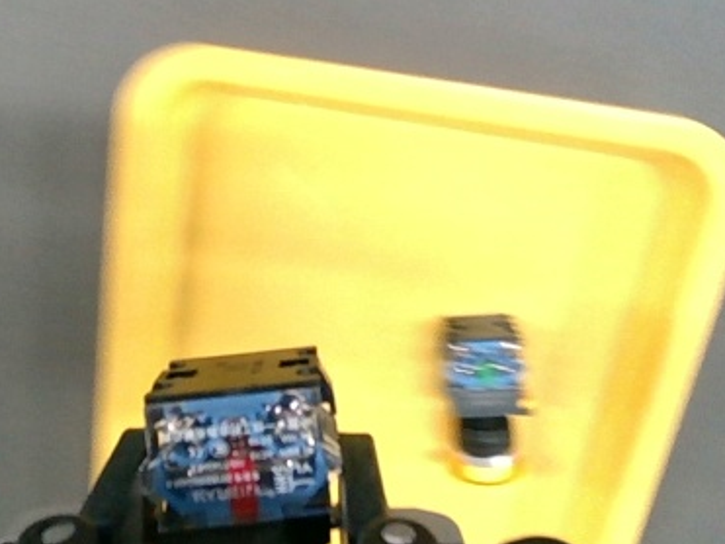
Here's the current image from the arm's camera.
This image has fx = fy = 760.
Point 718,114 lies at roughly 338 mm from the camera.
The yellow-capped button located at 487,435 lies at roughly 363 mm from the camera.
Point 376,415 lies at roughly 395 mm from the camera.
